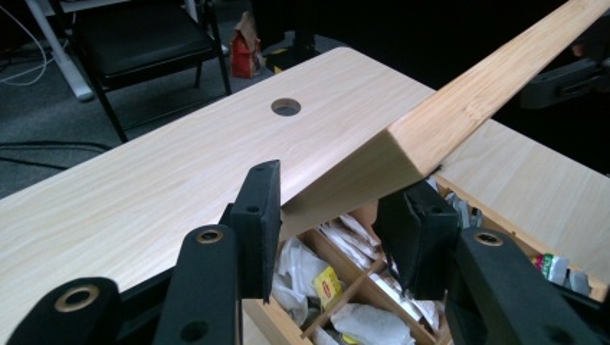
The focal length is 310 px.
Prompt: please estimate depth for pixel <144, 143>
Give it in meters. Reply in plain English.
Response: From the lens, pixel <144, 143> is about 0.445 m away.

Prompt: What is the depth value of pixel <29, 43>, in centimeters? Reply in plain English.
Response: From the lens, pixel <29, 43> is about 174.8 cm away.

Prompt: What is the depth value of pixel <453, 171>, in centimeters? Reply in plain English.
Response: The z-distance from the camera to pixel <453, 171> is 44.4 cm.

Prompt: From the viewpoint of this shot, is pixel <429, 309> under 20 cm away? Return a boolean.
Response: false

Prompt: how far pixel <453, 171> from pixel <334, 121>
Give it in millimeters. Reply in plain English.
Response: The 3D distance between pixel <453, 171> and pixel <334, 121> comes to 193 mm.

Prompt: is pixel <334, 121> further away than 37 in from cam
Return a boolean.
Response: false

